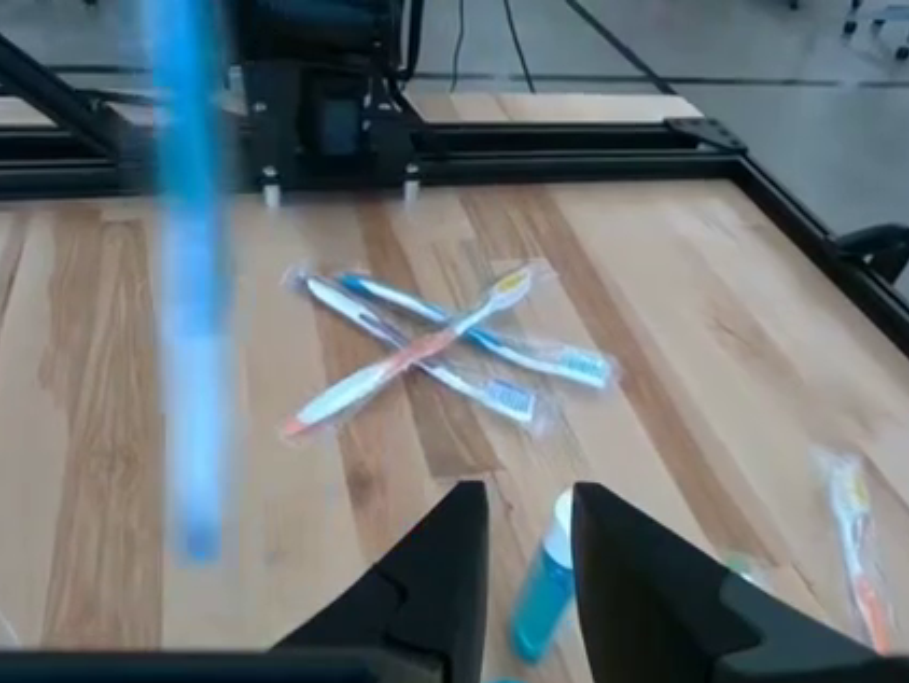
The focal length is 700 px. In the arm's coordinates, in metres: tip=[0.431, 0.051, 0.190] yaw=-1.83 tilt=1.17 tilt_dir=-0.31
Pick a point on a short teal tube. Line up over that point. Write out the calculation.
Short teal tube: pixel (539, 593)
Where the gripper would land: below the image
Gap right in the image ≈ 0.037 m
Gap up in the image ≈ 0.077 m
Image right, in the arm's axes = (cos(yaw), sin(yaw)) = (cos(-1.83), sin(-1.83)) = (-0.256, -0.967)
Image up, in the arm's axes = (-sin(yaw), cos(yaw)) = (0.967, -0.256)
Move = gap right * image right + gap up * image up = 0.037 * (-0.256, -0.967) + 0.077 * (0.967, -0.256) = (0.065, -0.055) m
New position = tip + move = (0.431, 0.051) + (0.065, -0.055) = (0.496, -0.004) m
Length of the move = sqrt(0.065^2 + (-0.055)^2) = 0.085 m
Already lined up (within 0.02 m)? 0.085 >= 0.02, so no
